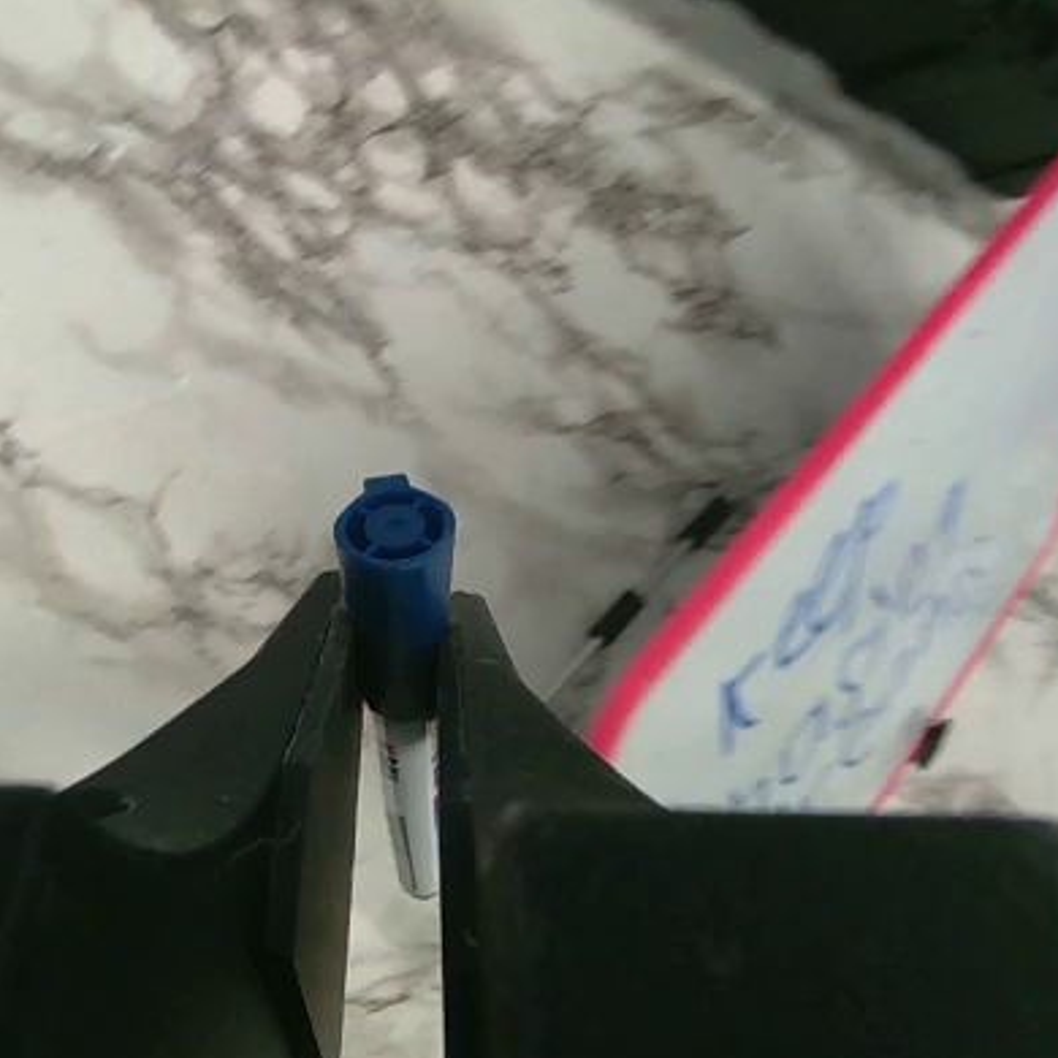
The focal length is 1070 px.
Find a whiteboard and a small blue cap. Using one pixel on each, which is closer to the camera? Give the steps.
Whiteboard: pixel (790, 687), depth ≈ 31.3 cm
Small blue cap: pixel (397, 530), depth ≈ 11.5 cm
Comparison: 11.5 < 31.3
Closer: small blue cap
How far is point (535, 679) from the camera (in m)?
0.421
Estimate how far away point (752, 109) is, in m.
0.485
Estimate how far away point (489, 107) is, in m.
0.414
